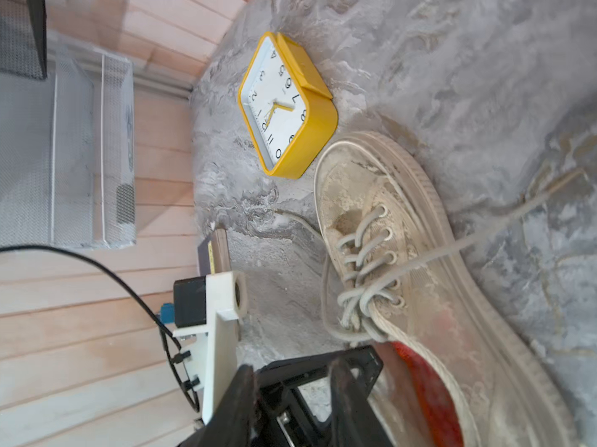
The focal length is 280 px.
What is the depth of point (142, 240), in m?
0.598
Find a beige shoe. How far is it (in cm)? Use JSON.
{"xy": [413, 299], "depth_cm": 18.3}
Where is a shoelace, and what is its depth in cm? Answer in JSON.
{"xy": [362, 330], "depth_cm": 18.7}
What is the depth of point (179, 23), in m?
0.529
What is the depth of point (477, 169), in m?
0.200
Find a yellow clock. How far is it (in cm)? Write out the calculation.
Pixel: (283, 95)
Edges: (261, 36), (309, 164)
Apparent size = √((309 − 261)² + (164 − 36)²) = 137 px
True size ≈ 16.2 cm
Depth = focal length × true size / apparent size = 280 × 16.2 / 137 = 33.1 cm
